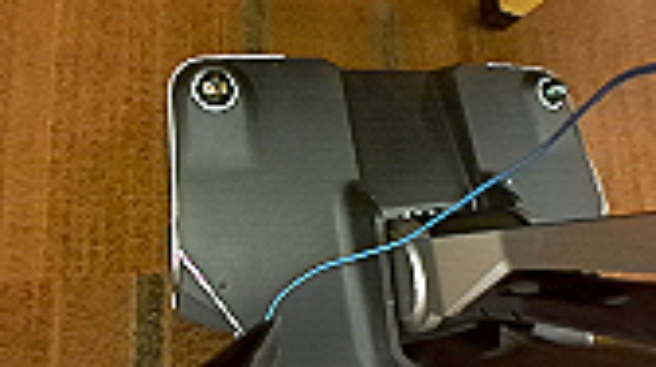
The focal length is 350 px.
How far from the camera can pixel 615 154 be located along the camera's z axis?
3.365 ft

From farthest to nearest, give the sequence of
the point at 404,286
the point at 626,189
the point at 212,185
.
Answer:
the point at 626,189 → the point at 212,185 → the point at 404,286

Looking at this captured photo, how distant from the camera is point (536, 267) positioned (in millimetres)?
255

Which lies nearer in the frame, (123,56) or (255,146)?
(255,146)

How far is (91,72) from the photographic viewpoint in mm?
666

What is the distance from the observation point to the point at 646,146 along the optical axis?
3.502 ft

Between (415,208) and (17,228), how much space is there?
661 mm

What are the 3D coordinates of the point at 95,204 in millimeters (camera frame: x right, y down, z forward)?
(-418, 38, 637)

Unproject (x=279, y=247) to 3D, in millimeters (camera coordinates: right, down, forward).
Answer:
(-55, 73, 403)

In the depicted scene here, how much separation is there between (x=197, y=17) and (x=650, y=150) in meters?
1.31

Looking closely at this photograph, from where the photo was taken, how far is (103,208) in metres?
0.64

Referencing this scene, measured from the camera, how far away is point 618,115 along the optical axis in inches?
41.55

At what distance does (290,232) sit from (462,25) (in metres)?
0.81

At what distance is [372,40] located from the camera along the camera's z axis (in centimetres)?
84.8

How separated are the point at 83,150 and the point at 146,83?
16.7 cm

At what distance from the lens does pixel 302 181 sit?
0.43 m

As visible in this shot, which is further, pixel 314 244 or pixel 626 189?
pixel 626 189

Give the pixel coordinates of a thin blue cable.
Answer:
[435, 220]
